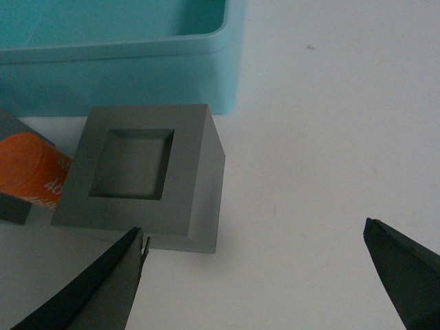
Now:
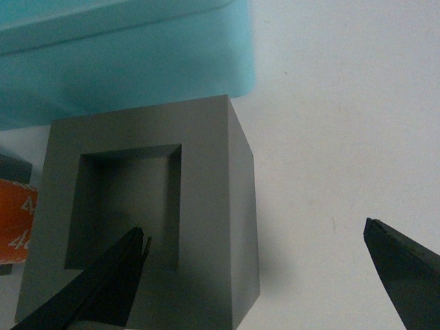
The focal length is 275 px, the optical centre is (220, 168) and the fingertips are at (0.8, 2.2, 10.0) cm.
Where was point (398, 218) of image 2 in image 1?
[321, 212]
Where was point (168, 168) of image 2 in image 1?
[163, 146]
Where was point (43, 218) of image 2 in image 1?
[77, 164]
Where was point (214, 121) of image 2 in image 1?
[196, 118]
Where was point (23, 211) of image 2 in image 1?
[58, 165]
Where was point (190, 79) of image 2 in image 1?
[188, 95]
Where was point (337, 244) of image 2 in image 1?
[275, 224]
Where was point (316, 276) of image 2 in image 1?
[256, 246]
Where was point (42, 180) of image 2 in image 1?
[80, 142]
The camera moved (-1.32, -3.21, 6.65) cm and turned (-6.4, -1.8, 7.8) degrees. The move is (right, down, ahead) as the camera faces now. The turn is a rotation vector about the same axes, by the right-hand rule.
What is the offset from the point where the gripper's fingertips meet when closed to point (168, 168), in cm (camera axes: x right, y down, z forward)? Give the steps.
Same point in image 1: (163, 146)
Lens distortion: small
Without the rotation = (163, 146) rotated by (6.4, 1.8, -7.8) degrees = (167, 122)
Disparity in y = 122 − 168 = -46 px
Pixels from centre = 122 − 168 = -46 px
Depth = (focal length × move down − pixels from centre × move ahead) / disparity = (275 × (-3.21) − (-46) × 6.65) / (-46) = (-882.75 − (-305.9)) / (-46) = -576.85 / (-46) = 12.5 cm
Right of the camera = (x − centre x) × depth / focal length = (168 − 220) × 12.5 / 275 = -2.4 cm
Down from the camera = (y − centre y) × depth / focal length = (168 − 168) × 12.5 / 275 = 0.0 cm
From the fingertips = (right, down, depth) − fingertips = (-2.4, 0.0, 12.5) − (0.8, 2.2, 10.0) = (-3.2, -2.2, 2.5) cm
If I closed now, would that point be between the fingertips? no
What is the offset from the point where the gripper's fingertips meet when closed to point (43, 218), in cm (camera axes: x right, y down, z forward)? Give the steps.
Same point in image 1: (77, 164)
Lens distortion: small
Without the rotation = (77, 164) rotated by (6.4, 1.8, -7.8) degrees = (86, 152)
Disparity in y = 152 − 218 = -66 px
Pixels from centre = 152 − 168 = -16 px
Depth = (focal length × move down − pixels from centre × move ahead) / disparity = (275 × (-3.21) − (-16) × 6.65) / (-66) = (-882.75 − (-106.4)) / (-66) = -776.35 / (-66) = 11.8 cm
Right of the camera = (x − centre x) × depth / focal length = (43 − 220) × 11.8 / 275 = -7.6 cm
Down from the camera = (y − centre y) × depth / focal length = (218 − 168) × 11.8 / 275 = 2.1 cm
From the fingertips = (right, down, depth) − fingertips = (-7.6, 2.1, 11.8) − (0.8, 2.2, 10.0) = (-8.4, -0.1, 1.8) cm
If I closed now, would that point be between the fingertips? no
